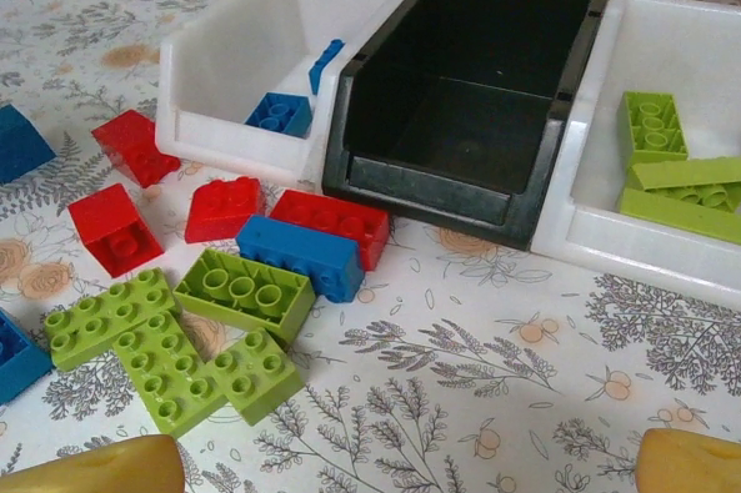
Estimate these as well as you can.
<question>Suppose the lime brick seen at (x=81, y=331) gets flicked horizontally so it crosses the whole picture before leaving. Does it go left or right?</question>
<answer>right</answer>
<question>If the gripper moved sideways into the red lego seen at (x=115, y=234), which side of the gripper, left or right, would lead into the contact, as the camera sees it?</question>
<answer>left</answer>
